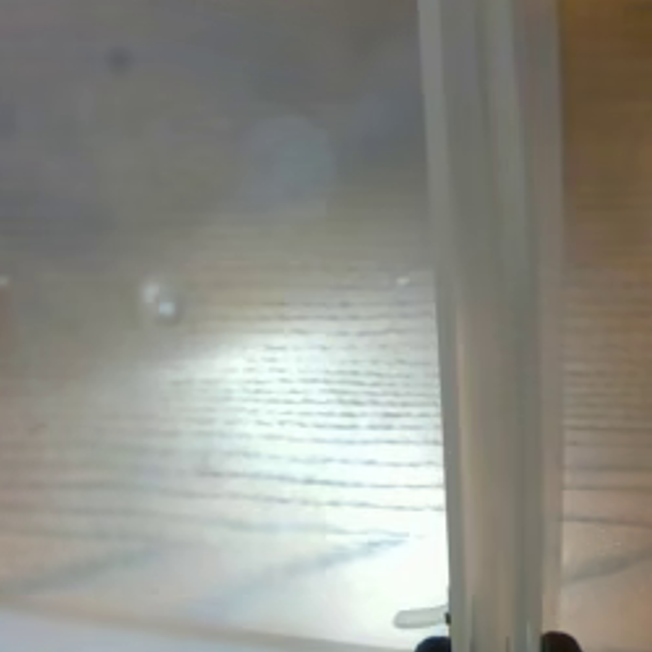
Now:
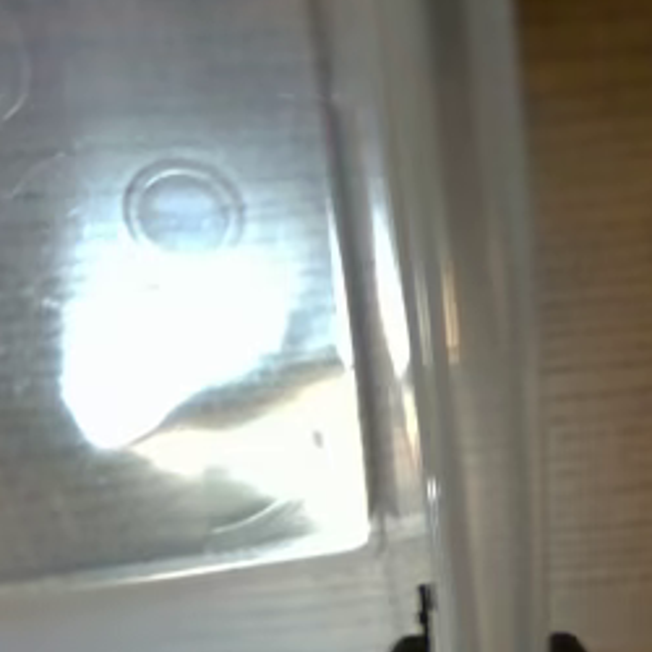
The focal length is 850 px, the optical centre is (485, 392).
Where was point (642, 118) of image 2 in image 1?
out of view
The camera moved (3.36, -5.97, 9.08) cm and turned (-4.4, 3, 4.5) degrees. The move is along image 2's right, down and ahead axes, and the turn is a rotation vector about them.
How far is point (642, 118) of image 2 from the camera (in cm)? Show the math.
Match in image 1: out of view, so can't triangulate
Depth ≈ 14.9 cm
